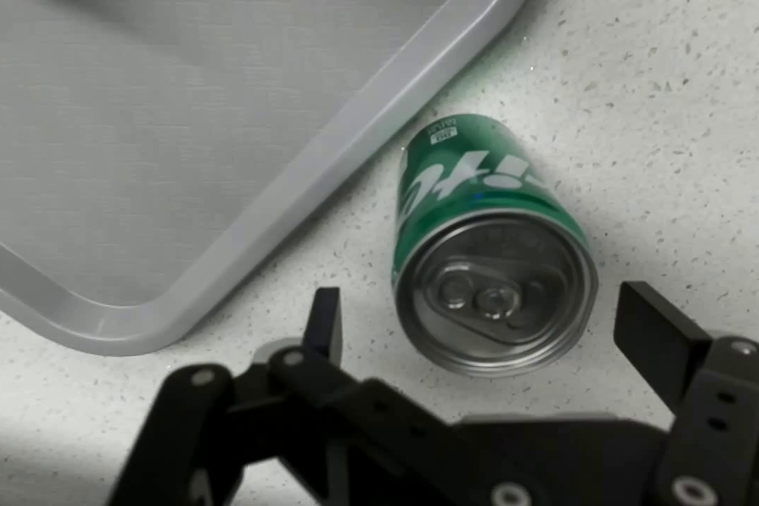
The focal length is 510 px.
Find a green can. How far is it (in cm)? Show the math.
Location: (469, 183)
Opposite edges: (396, 239), (590, 253)
Size in pixels = sqrt((590 - 396)^2 + (253 - 239)^2) = 195 px
Actual size ≈ 5.2 cm
Depth = focal length * actual size / size in pixels = 510 * 5.2 / 195 = 13.6 cm
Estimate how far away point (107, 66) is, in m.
0.211
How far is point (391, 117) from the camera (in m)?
0.204
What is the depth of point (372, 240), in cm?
24.7
